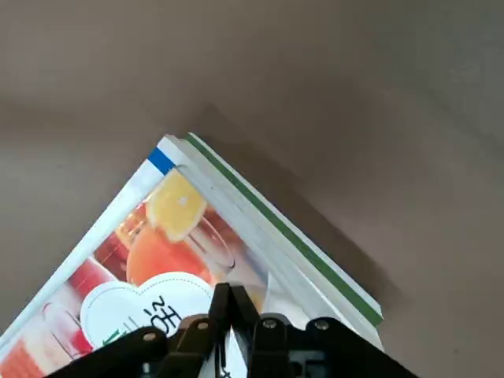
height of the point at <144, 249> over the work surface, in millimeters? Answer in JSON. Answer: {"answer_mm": 52}
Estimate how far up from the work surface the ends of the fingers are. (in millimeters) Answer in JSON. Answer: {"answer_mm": 58}
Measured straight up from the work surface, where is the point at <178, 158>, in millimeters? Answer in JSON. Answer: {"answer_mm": 51}
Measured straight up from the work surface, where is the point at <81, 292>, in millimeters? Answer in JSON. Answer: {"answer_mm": 50}
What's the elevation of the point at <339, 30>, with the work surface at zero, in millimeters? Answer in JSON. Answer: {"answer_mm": 0}
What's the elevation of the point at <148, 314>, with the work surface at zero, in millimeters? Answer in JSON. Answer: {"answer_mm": 50}
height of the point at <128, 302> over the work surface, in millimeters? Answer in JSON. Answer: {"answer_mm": 51}
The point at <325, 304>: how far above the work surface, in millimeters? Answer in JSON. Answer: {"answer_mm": 50}
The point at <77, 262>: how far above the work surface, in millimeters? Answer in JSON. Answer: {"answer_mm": 50}
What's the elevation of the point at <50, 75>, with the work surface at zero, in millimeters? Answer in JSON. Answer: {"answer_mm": 0}
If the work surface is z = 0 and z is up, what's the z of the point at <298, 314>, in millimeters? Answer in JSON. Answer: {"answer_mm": 52}
